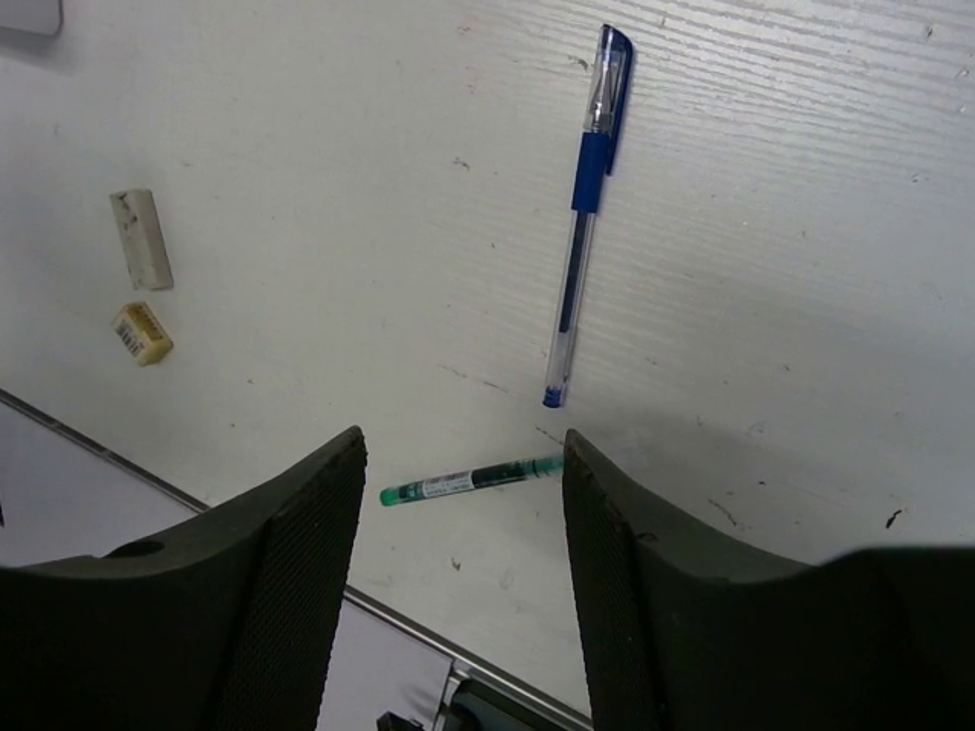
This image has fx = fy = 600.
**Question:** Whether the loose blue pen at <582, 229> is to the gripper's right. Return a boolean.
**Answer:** true

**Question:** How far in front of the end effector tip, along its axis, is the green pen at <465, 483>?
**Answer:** about 6.1 cm

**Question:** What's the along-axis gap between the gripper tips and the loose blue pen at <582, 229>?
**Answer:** about 11.3 cm

